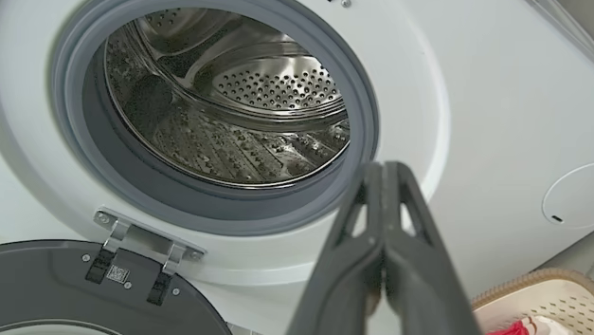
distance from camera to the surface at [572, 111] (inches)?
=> It's roughly 17.6 in from the lens.
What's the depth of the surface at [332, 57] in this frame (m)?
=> Close to 0.456 m.
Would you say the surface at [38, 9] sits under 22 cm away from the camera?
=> no
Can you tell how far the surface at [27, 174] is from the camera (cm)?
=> The depth is 59.6 cm.
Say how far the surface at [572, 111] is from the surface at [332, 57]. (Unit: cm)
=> That's roughly 25.4 cm.
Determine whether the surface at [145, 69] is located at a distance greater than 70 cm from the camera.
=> yes
